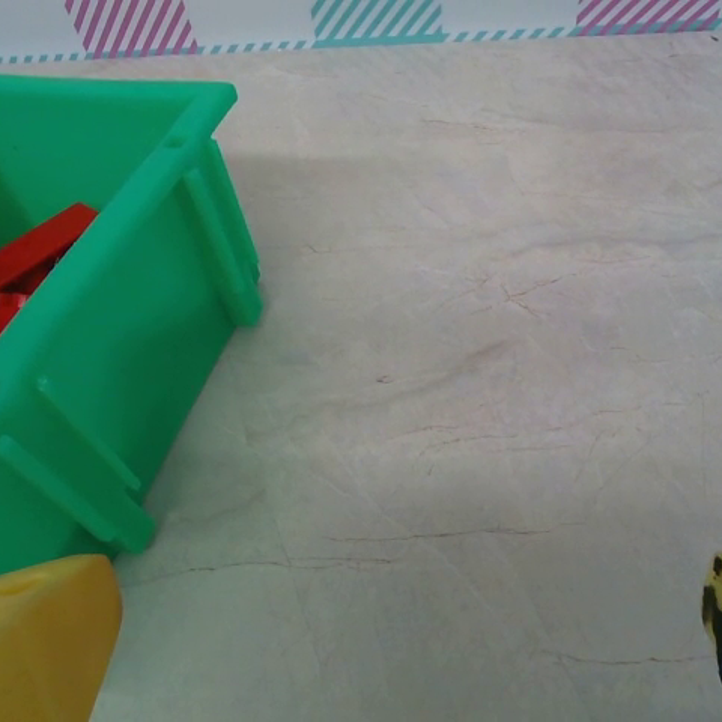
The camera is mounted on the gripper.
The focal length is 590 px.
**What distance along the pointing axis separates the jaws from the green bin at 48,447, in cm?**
Roughly 4.1 cm.

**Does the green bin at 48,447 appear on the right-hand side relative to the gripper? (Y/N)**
N

